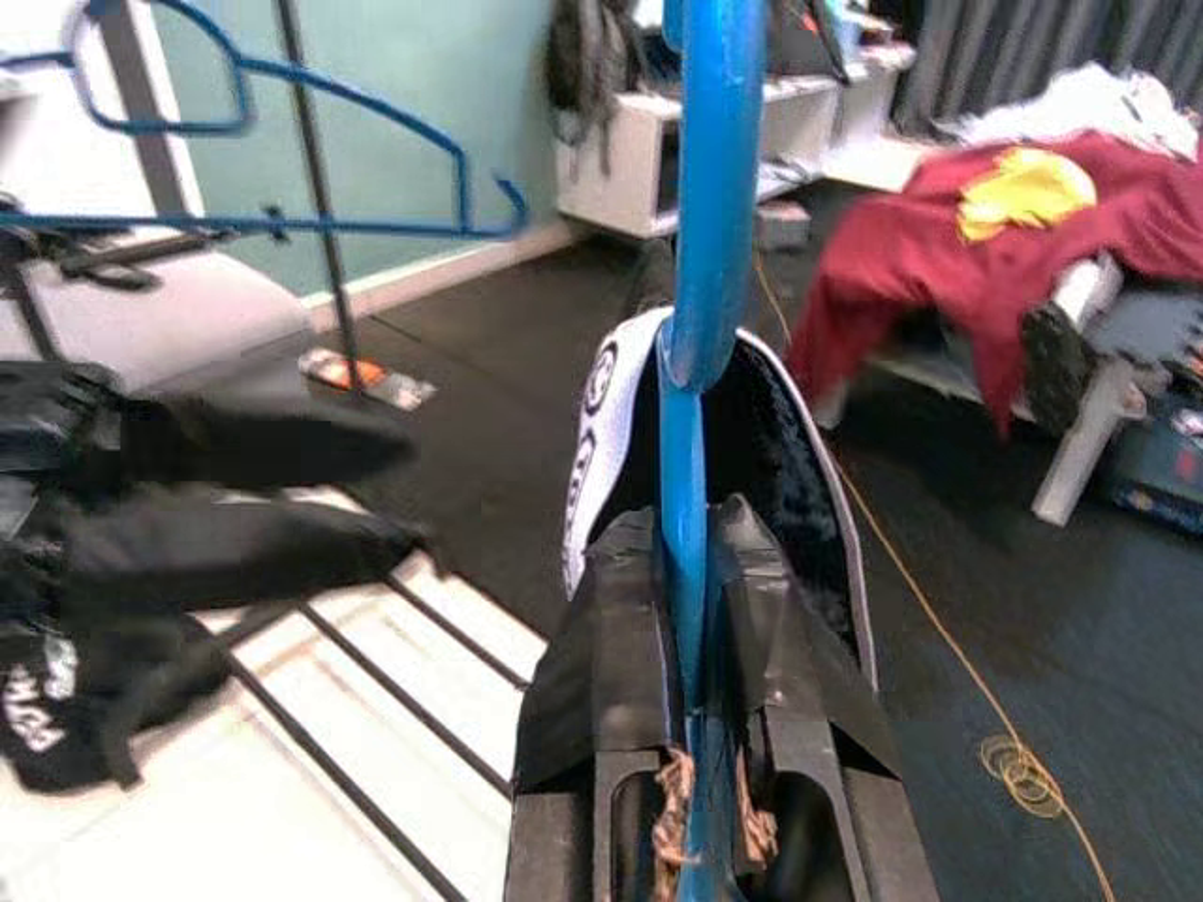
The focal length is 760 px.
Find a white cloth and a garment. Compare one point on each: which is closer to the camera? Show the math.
White cloth: pixel (1130, 108), depth ≈ 140.0 cm
Garment: pixel (1034, 188), depth ≈ 122.5 cm
Depths: 122.5 < 140.0
Answer: garment
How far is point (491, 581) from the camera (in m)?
1.18
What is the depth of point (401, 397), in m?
1.56
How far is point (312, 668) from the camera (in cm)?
105.4
